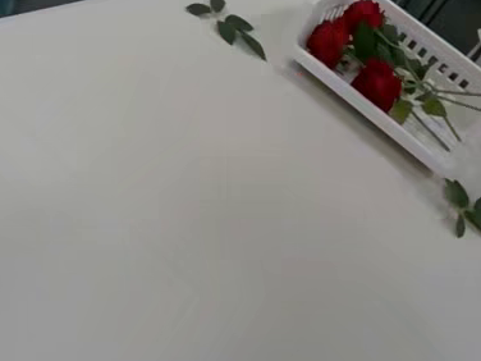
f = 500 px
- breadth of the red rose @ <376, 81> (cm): 7.5
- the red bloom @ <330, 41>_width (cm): 6.0
